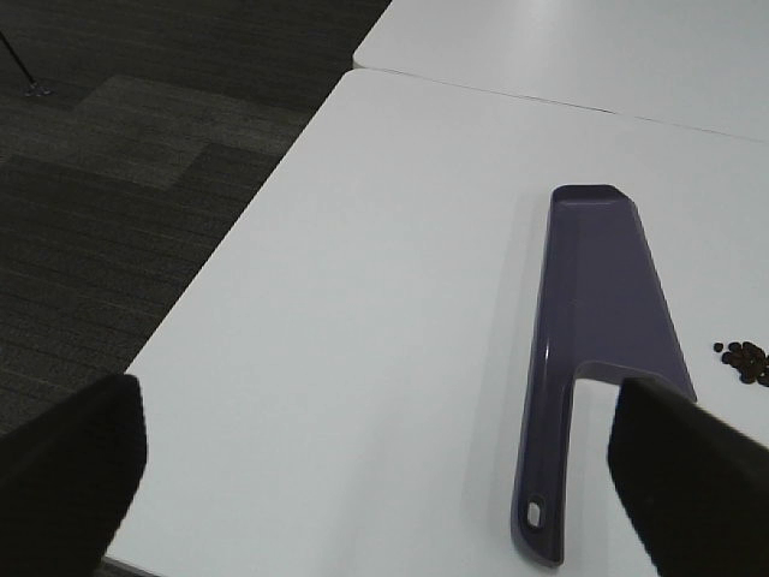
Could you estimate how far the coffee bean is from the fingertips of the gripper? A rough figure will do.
0.41 m
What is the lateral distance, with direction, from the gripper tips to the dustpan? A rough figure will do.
0.16 m to the right
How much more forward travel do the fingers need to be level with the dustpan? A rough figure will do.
0.30 m
